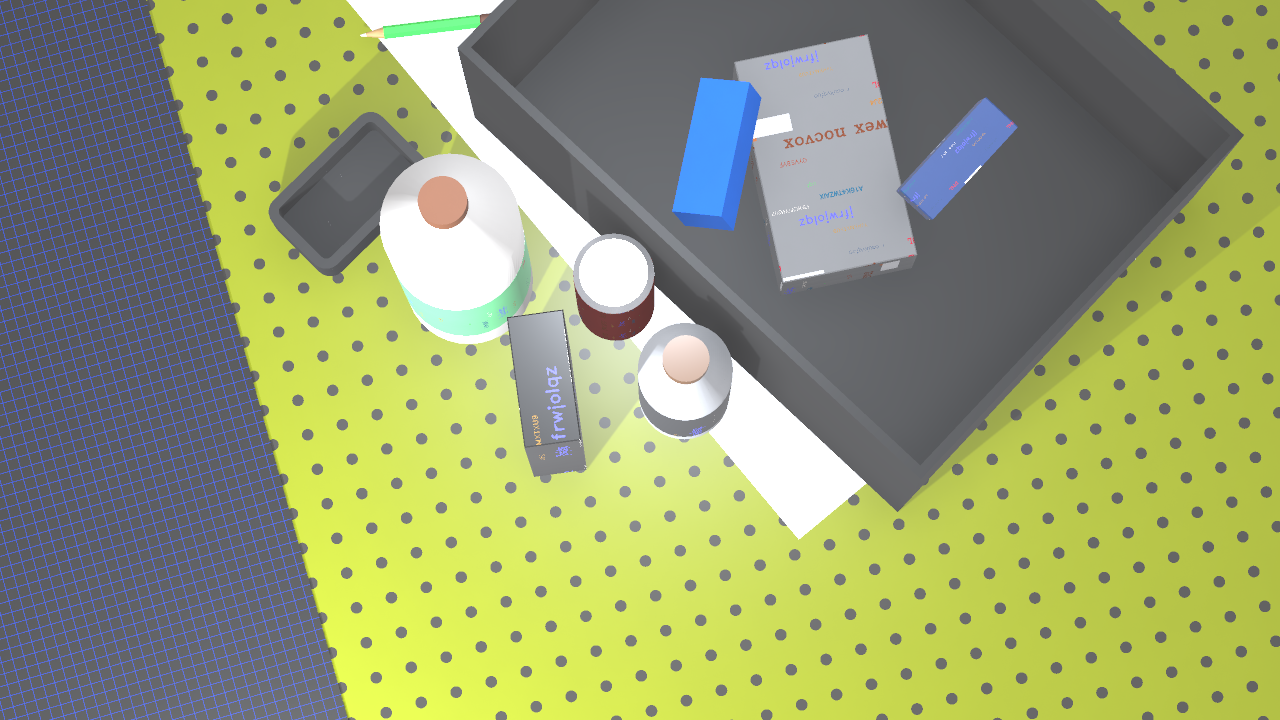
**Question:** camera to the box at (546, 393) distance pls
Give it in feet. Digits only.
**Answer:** 7.5

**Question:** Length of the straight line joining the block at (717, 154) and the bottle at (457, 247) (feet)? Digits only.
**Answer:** 0.9

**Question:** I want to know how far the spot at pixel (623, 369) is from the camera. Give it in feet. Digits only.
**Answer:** 8.1

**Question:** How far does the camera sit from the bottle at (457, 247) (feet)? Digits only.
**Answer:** 7.3

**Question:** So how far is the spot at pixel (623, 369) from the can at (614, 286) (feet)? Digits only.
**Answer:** 0.5

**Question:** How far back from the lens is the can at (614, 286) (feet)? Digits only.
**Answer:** 7.7

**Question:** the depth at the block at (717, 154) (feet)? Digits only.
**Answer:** 7.9

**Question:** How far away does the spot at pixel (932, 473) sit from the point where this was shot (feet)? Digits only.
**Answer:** 7.9

